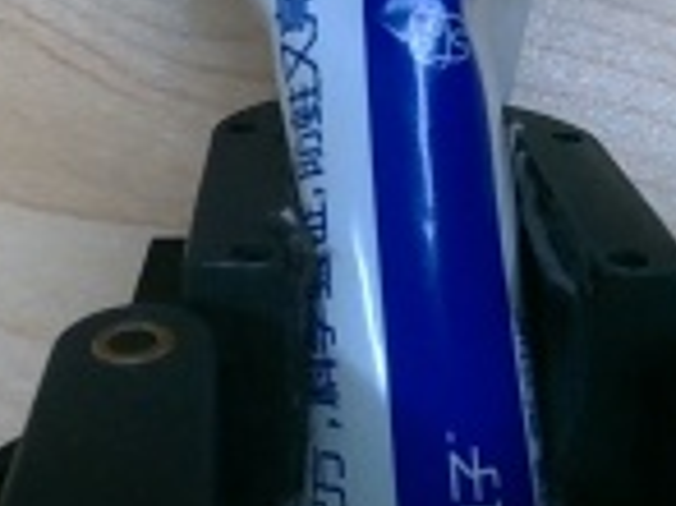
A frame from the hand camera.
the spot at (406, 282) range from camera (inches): 3.2
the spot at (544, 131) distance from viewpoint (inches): 4.1
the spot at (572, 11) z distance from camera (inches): 4.8
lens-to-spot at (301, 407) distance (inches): 3.2
